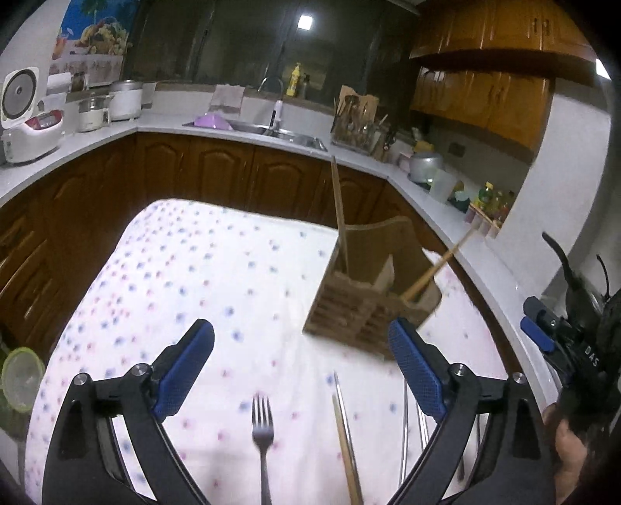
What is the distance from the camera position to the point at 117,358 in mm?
206

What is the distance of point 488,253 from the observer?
2.325ft

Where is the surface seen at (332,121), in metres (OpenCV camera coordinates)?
(0.236, -0.943, 1.487)

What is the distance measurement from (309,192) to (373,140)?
689mm

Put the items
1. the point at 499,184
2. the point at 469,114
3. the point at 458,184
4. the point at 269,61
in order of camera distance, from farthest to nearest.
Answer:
the point at 269,61 > the point at 458,184 > the point at 499,184 > the point at 469,114

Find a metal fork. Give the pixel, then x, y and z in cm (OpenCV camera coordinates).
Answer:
(263, 435), at (-3.8, 19.0, 19.8)

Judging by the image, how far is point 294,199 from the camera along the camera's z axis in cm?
127.6

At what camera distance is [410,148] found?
156.5cm

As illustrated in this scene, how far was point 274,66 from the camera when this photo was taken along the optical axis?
1.360m

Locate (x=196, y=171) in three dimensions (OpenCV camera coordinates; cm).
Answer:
(-55.2, -45.0, 115.1)

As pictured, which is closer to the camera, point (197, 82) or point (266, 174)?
point (266, 174)

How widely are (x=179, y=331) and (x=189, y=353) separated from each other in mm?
225

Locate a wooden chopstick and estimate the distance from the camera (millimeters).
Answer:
(346, 459), 191 millimeters

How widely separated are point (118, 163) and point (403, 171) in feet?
5.774

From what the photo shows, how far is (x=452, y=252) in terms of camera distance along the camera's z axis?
0.273 metres

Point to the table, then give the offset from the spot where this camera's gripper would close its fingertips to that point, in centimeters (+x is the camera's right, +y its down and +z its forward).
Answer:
(217, 272), offset (-13.2, -0.7, 24.4)

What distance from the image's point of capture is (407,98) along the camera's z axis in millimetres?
1468

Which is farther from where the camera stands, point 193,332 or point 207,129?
point 207,129

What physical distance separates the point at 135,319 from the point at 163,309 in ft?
0.145

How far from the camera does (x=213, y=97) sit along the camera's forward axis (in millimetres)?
1327
